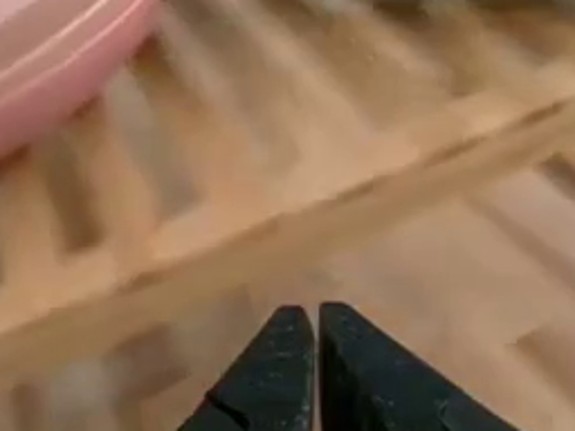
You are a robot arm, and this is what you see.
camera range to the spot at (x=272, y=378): 7.9 cm
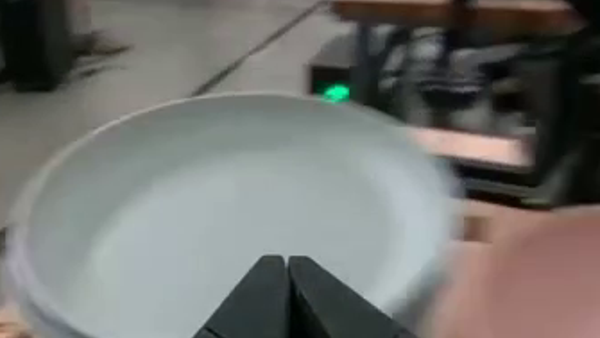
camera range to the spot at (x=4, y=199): 203.1 cm
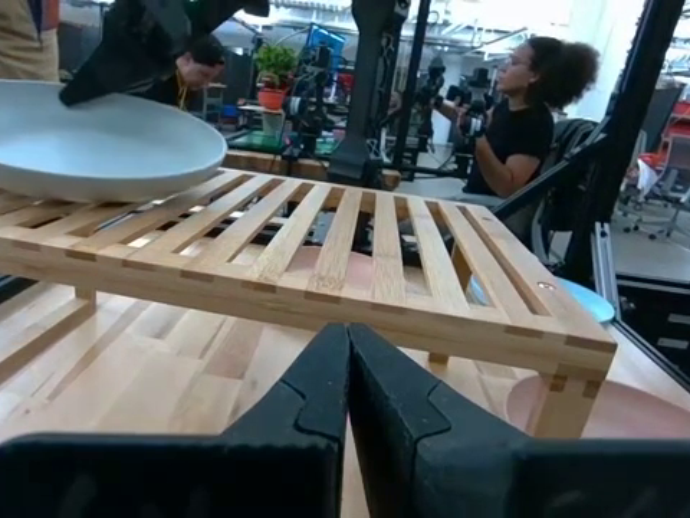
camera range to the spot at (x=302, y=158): 185.9 cm
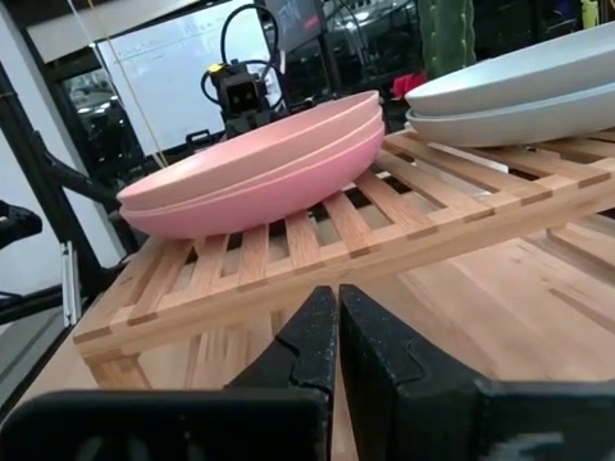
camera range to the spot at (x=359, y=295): 9.8 cm
